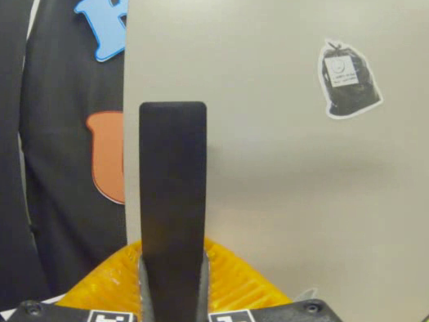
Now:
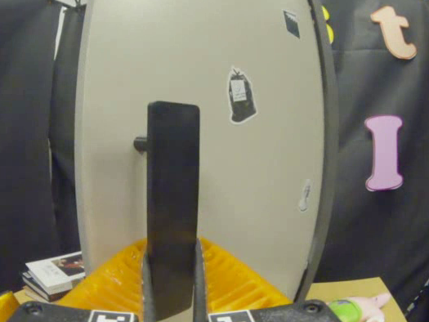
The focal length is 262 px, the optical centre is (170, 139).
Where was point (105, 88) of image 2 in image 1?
moved
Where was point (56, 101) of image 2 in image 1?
[29, 88]
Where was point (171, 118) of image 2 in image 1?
moved
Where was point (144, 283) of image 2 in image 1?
on the gripper
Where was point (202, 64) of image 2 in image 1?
moved
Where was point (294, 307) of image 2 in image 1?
on the gripper
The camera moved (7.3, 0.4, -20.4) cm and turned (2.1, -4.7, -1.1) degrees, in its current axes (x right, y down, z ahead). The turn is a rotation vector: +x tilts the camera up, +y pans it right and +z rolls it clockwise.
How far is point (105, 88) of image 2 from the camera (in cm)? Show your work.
Match in image 1: it moved, so can't triangulate
Depth by eye ≈ 14.4 cm
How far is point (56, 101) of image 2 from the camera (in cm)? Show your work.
Match in image 1: (29, 88)
Lens distortion: too large to triangulate
Depth by eye ≈ 108.1 cm
